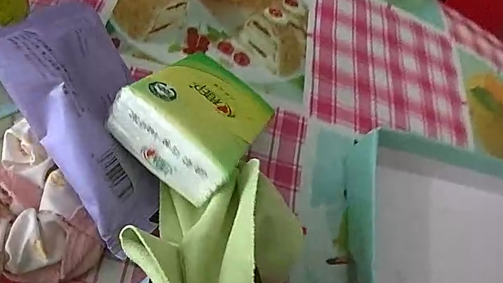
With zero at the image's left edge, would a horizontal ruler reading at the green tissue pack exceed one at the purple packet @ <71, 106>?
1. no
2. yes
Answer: 2.
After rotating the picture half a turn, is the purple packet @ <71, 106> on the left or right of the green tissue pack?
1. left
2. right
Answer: 2.
